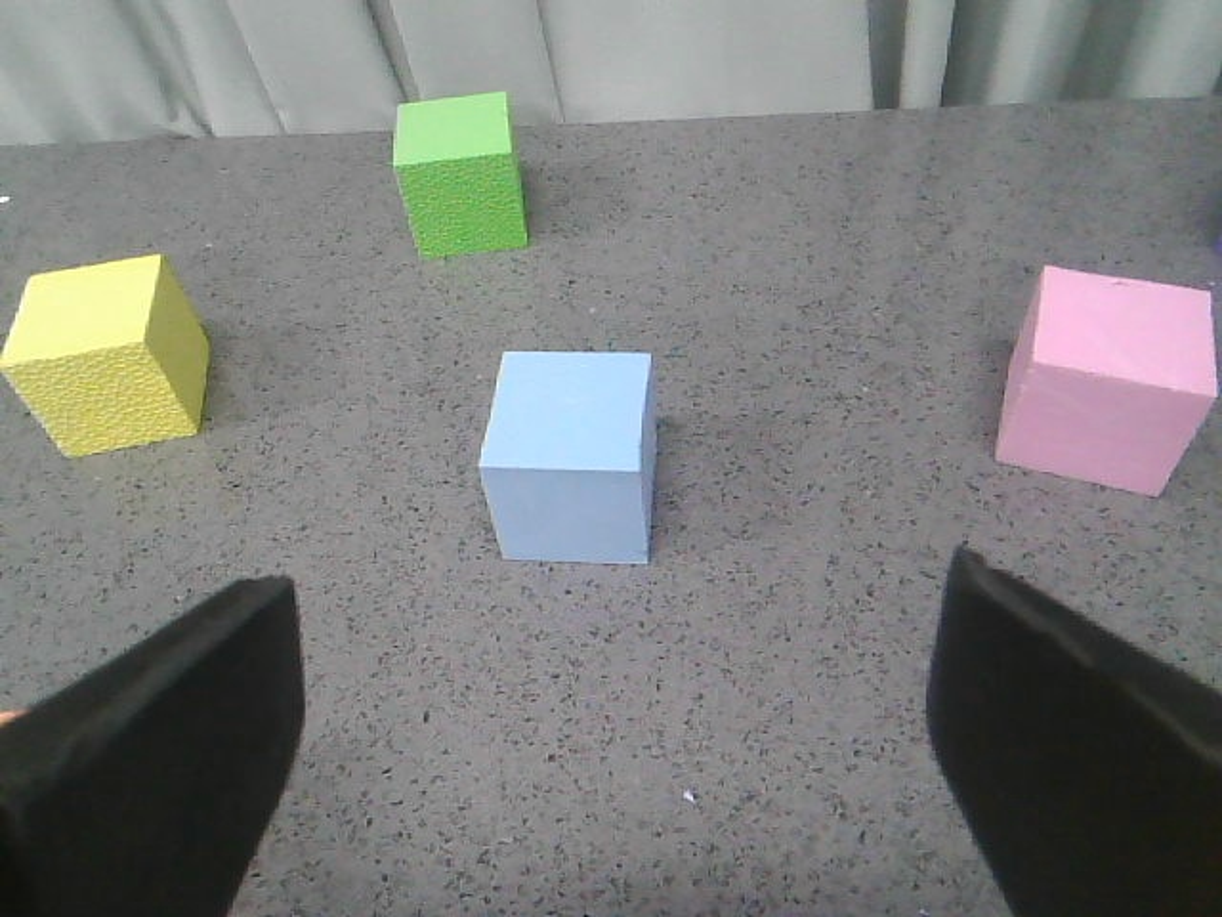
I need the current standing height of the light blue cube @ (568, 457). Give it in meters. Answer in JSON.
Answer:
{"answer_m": 0.062}
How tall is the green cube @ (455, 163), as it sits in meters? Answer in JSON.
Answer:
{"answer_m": 0.062}
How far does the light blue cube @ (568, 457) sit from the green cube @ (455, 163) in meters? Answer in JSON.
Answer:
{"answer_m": 0.213}
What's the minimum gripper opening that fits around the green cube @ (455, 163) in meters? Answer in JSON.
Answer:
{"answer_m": 0.062}
